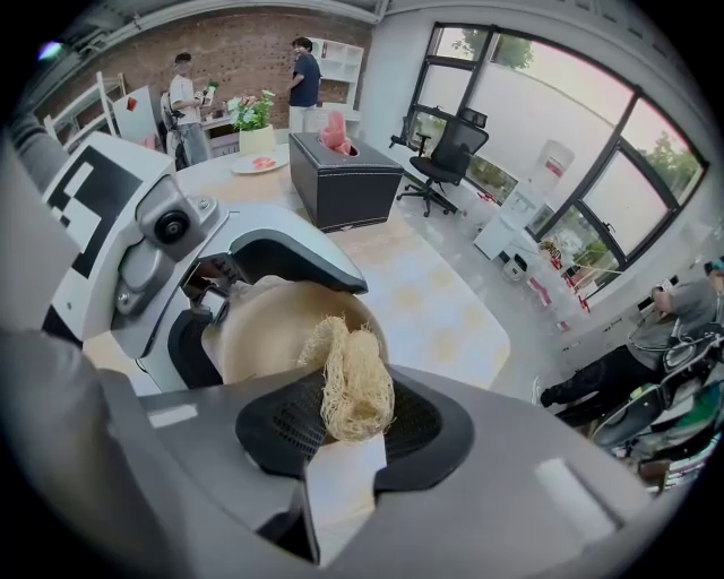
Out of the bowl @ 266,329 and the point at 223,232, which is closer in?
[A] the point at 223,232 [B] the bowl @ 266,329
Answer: A
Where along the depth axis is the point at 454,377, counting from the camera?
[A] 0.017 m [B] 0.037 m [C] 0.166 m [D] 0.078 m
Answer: C
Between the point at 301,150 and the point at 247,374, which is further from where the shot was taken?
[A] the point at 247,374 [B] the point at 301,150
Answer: B
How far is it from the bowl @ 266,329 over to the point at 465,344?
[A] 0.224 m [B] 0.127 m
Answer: A
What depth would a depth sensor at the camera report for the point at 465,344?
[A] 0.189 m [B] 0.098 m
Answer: A
